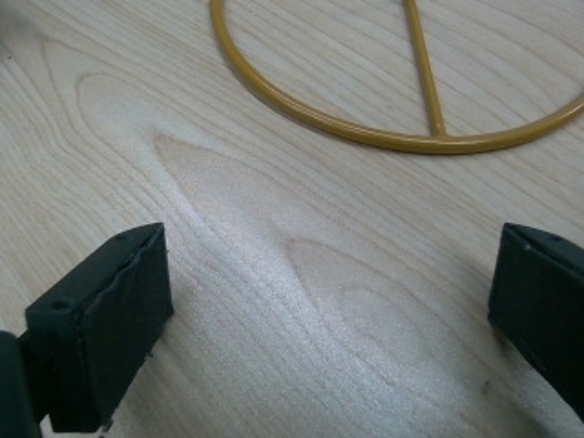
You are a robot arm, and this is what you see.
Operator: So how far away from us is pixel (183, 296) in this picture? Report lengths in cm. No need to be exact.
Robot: 10 cm, roughly.
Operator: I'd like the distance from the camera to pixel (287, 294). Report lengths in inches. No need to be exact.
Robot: Depth: 4 in.
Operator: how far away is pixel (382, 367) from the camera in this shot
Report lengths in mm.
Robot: Roughly 92 mm.
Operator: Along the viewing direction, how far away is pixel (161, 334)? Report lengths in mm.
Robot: Roughly 97 mm from the viewpoint.
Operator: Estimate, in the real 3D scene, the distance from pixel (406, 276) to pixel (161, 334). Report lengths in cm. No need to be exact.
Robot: Approximately 6 cm.
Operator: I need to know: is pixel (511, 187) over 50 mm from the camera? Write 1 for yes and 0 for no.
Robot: 1
